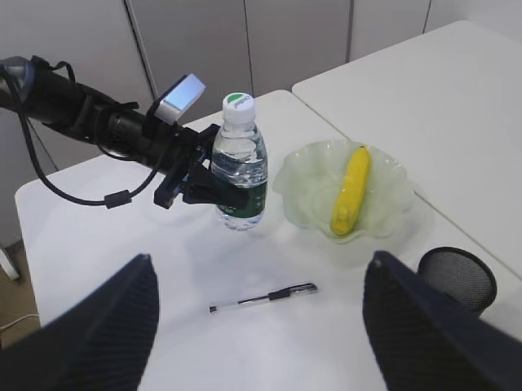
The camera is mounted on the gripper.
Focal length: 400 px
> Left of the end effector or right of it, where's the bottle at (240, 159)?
Left, as far as I can tell.
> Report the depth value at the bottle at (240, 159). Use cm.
I'd estimate 46.8 centimetres.
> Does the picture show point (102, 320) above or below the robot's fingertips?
In the picture, point (102, 320) is below the robot's fingertips.
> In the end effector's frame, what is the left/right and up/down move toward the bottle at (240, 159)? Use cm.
It's 1.6 centimetres left and 9.8 centimetres down.
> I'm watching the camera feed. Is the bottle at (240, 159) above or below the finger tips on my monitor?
In the photo, the bottle at (240, 159) is above the finger tips.
